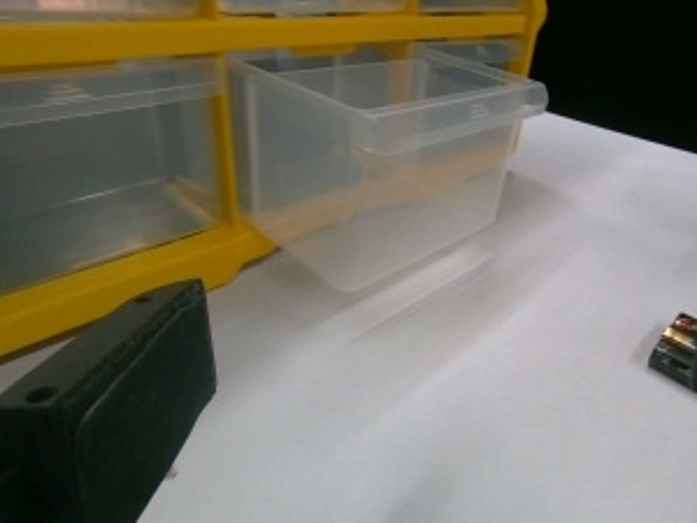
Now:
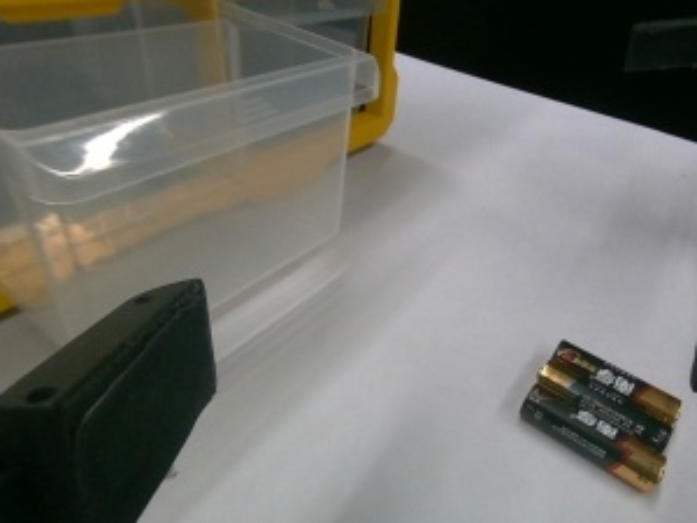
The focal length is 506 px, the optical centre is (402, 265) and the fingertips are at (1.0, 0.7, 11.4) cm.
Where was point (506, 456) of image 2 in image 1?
[640, 389]
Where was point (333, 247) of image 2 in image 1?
[478, 240]
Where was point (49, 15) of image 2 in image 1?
[318, 52]
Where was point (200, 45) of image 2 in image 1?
[392, 78]
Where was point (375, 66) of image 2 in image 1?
[544, 90]
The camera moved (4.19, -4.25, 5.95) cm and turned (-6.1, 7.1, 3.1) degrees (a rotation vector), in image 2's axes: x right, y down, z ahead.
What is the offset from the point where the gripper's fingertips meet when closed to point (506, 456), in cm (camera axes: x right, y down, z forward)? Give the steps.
Same point in image 1: (640, 389)
Lens distortion: small
With the camera's turn undone = (640, 389) rotated by (6.1, -7.1, -3.1) degrees = (568, 318)
Shift in y = 318 - 456 = -138 px
Pixels from centre = 318 - 265 = 53 px
Depth = (focal length * move down - pixels from centre * move ahead) / shift = (506 * (-4.25) - 53 * 5.95) / (-138) = (-2150.5 - 315.35) / (-138) = -2465.85 / (-138) = 17.9 cm
Right of the camera = (x - centre x) * depth / focal length = (506 - 402) * 17.9 / 506 = 3.7 cm
Down from the camera = (y - centre y) * depth / focal length = (456 - 265) * 17.9 / 506 = 6.8 cm
Offset = (right, down, depth) - fingertips = (3.7, 6.8, 17.9) - (1.0, 0.7, 11.4) = (2.7, 6.1, 6.5) cm
Would the fingertips close on that exact spot? no
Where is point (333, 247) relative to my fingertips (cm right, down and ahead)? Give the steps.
Same point in image 1: (478, 240)
Lens distortion: small
With the camera's turn undone = (478, 240) rotated by (6.1, -7.1, -3.1) degrees = (412, 184)
Shift in x = 412 - 333 = 79 px
Pixels from centre = 412 - 402 = 10 px
Depth = (focal length * move right - pixels from centre * move ahead) / shift = (506 * 4.19 - 10 * 5.95) / 79 = (2120.14 - 59.5) / 79 = 2060.64 / 79 = 26.1 cm
Right of the camera = (x - centre x) * depth / focal length = (333 - 402) * 26.1 / 506 = -3.6 cm
Down from the camera = (y - centre y) * depth / focal length = (247 - 265) * 26.1 / 506 = -0.9 cm
Offset = (right, down, depth) - fingertips = (-3.6, -0.9, 26.1) - (1.0, 0.7, 11.4) = (-4.6, -1.6, 14.7) cm
Would the fingertips close on that exact spot? no
